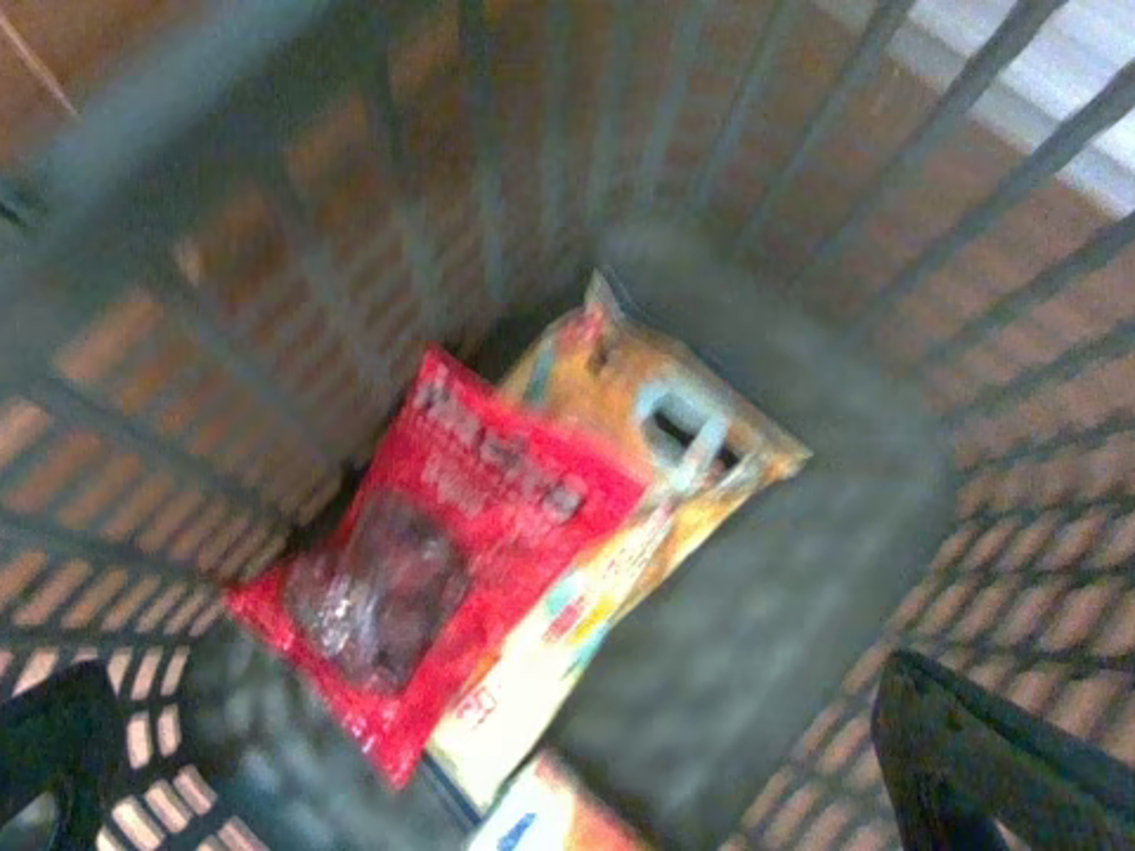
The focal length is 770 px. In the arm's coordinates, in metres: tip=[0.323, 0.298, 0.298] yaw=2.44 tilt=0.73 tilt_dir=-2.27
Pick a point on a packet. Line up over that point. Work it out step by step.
Packet: at (493, 492)
Going straight down, the gripper lands at: (503, 662)
Offset right in the picture ≈ -0.006 m
Offset up in the picture ≈ 0.069 m
Picture right, in the arm's axes = (cos(yaw), sin(yaw)) = (cos(2.44), sin(2.44)) = (-0.764, 0.645)
Picture up, in the arm's axes = (-sin(yaw), cos(yaw)) = (-0.645, -0.764)
Move = offset right * picture right + offset up * picture up = -0.006 * (-0.764, 0.645) + 0.069 * (-0.645, -0.764) = (-0.040, -0.057) m
Goal = tip + move = (0.323, 0.298) + (-0.040, -0.057) = (0.283, 0.241) m
Distance to move = sqrt((-0.040)^2 + (-0.057)^2) = 0.070 m
Lined up already (within 0.02 m)? 0.070 >= 0.02, so no
